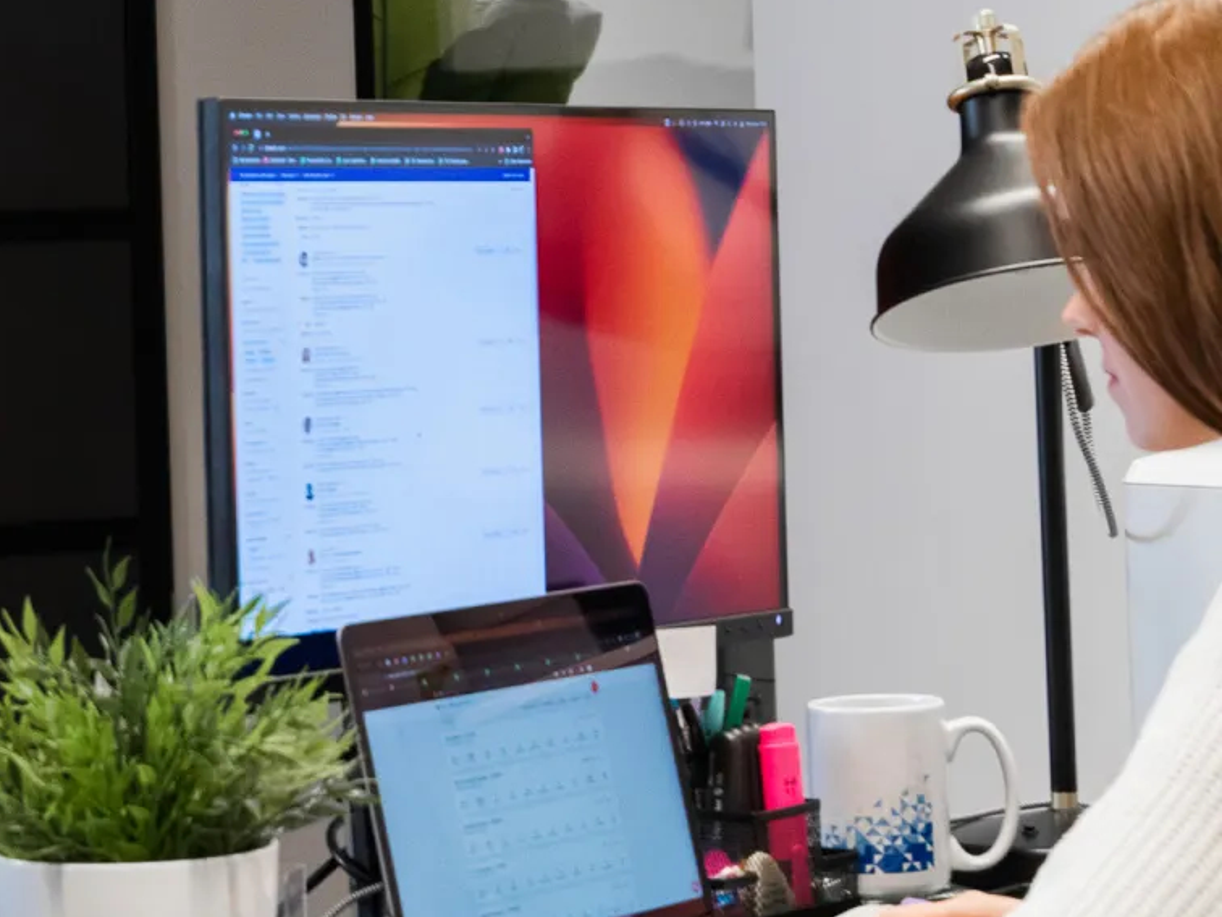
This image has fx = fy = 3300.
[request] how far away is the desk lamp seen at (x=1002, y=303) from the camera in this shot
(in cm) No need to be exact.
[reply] 220 centimeters
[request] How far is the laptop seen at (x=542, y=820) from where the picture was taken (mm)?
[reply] 1866 millimeters
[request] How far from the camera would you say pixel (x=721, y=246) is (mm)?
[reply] 2177 millimeters
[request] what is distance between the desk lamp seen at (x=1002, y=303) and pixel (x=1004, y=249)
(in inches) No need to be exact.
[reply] 7 inches
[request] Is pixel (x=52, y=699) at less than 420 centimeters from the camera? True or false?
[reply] true
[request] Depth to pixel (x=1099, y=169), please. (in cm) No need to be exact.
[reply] 163 centimeters
